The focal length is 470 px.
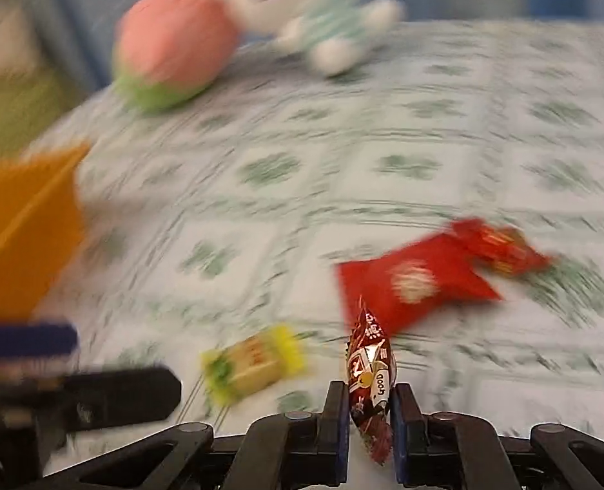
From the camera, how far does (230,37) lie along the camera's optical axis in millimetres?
495

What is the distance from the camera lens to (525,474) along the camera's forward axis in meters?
0.07

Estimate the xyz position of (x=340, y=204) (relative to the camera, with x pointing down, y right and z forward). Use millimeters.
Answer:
(-24, 23, 286)

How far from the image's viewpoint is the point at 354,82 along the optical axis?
1.434ft

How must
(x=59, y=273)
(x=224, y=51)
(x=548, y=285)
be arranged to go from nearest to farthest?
(x=548, y=285) → (x=59, y=273) → (x=224, y=51)

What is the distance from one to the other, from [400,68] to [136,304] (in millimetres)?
325

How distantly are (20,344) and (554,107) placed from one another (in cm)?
36.8

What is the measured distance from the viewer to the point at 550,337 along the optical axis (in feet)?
0.59

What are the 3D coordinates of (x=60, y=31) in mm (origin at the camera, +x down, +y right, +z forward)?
(-646, -746, 1222)

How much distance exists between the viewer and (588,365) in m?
0.16

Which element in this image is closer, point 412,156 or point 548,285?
point 548,285

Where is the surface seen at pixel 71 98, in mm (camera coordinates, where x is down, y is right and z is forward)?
(-456, -722, 1328)

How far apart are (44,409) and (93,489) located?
0.06m

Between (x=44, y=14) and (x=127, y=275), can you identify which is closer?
(x=127, y=275)

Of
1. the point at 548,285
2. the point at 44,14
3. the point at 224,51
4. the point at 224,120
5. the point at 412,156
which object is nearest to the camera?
the point at 548,285

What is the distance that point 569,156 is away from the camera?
0.868 feet

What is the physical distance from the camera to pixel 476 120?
0.33 m

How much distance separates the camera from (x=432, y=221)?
252mm

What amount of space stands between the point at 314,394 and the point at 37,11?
1.52 m

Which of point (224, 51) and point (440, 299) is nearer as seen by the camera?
point (440, 299)

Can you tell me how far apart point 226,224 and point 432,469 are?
239 millimetres

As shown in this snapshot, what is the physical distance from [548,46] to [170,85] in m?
0.39

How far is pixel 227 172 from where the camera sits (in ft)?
1.17
